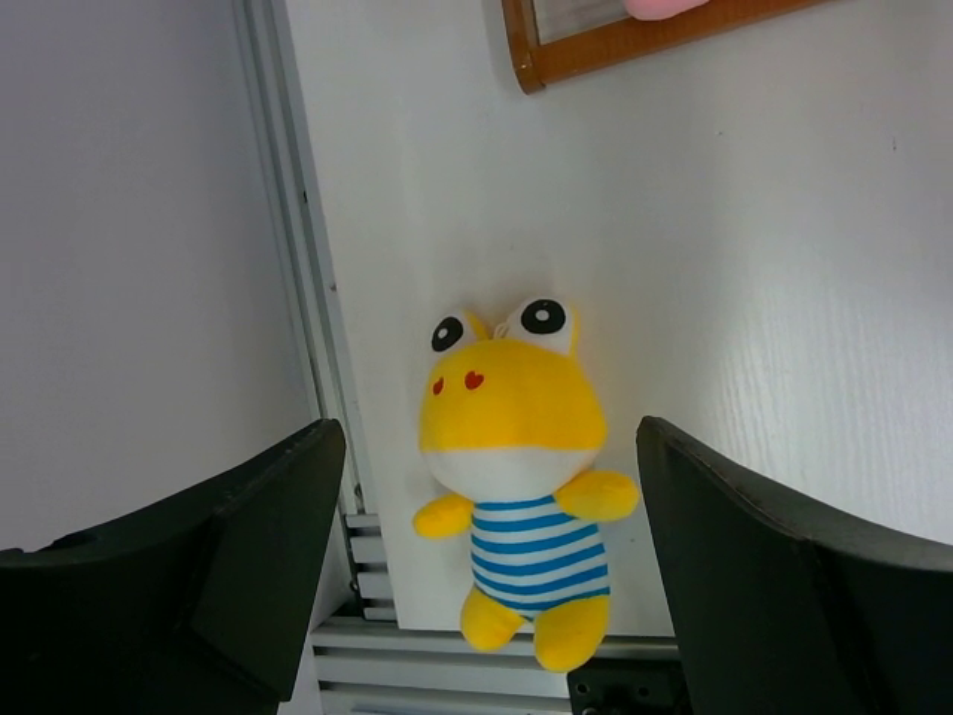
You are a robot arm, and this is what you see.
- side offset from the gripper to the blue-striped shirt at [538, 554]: right by 2.8 centimeters
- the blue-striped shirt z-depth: 31.4 centimeters
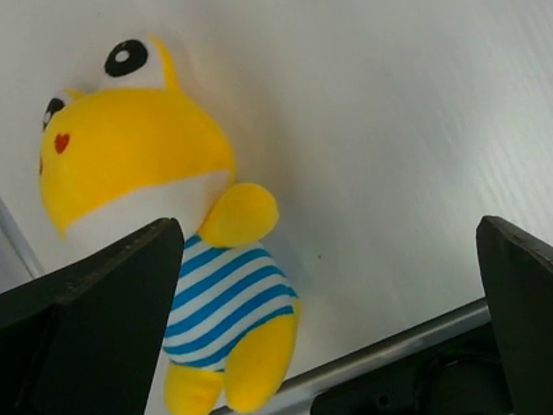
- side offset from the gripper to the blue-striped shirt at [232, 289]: left by 4.6 centimeters
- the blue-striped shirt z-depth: 25.7 centimeters
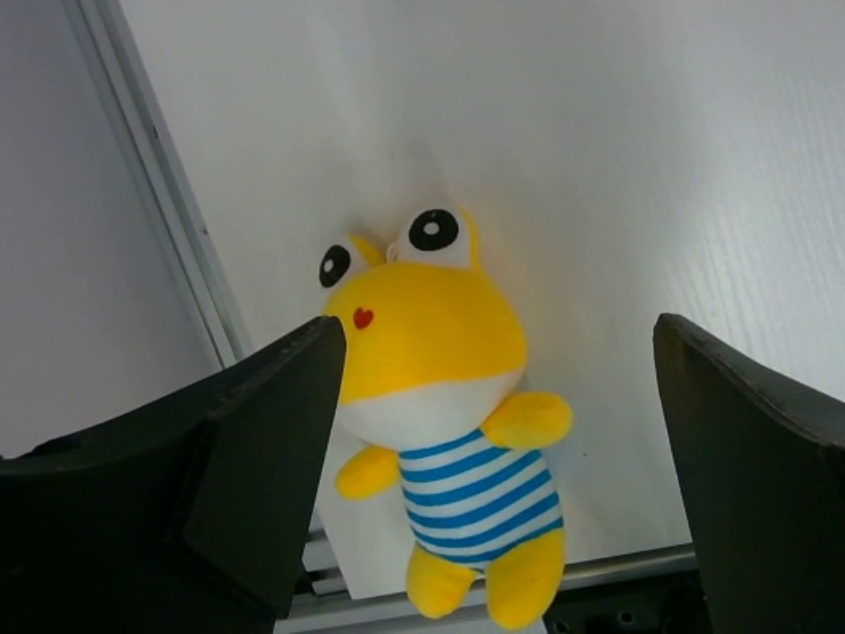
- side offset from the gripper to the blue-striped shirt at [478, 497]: left by 0.8 centimeters
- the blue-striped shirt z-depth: 29.4 centimeters
